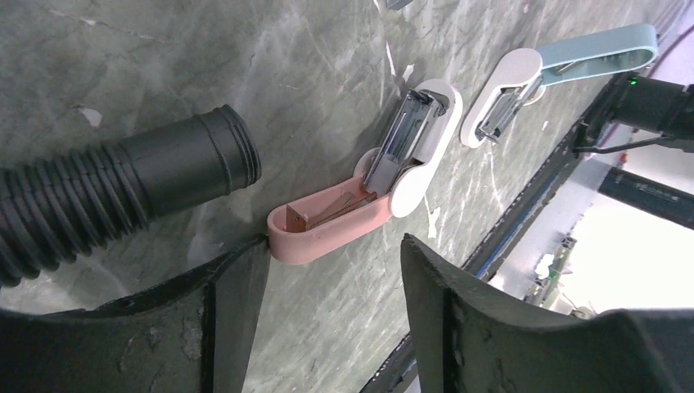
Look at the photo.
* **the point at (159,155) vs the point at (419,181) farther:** point at (419,181)
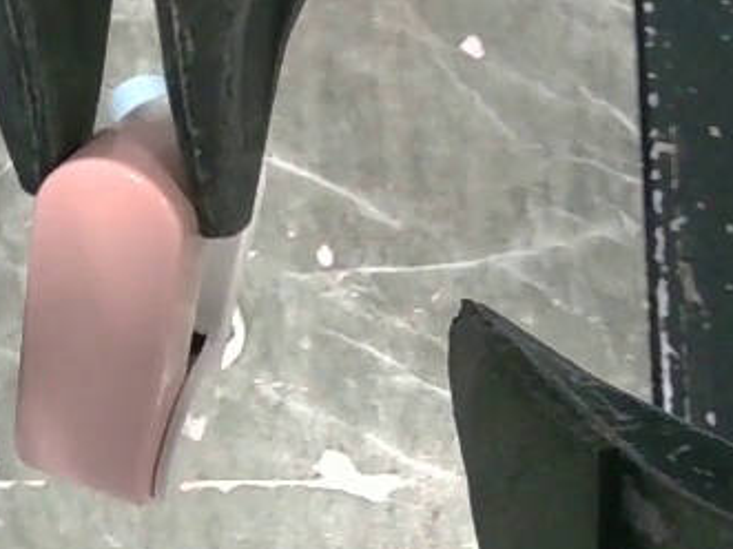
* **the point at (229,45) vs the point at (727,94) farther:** point at (727,94)
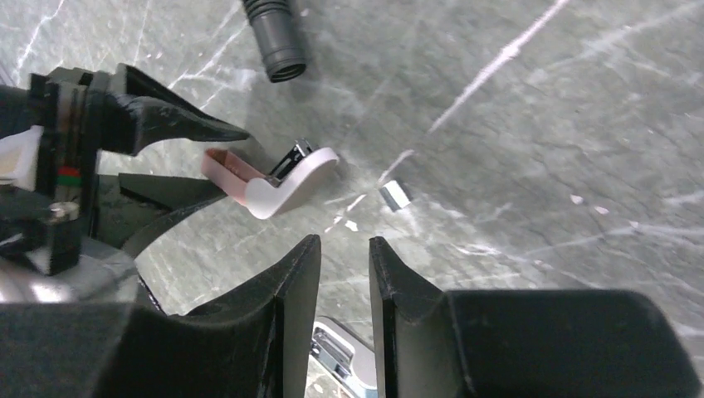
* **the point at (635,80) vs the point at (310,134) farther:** point at (310,134)
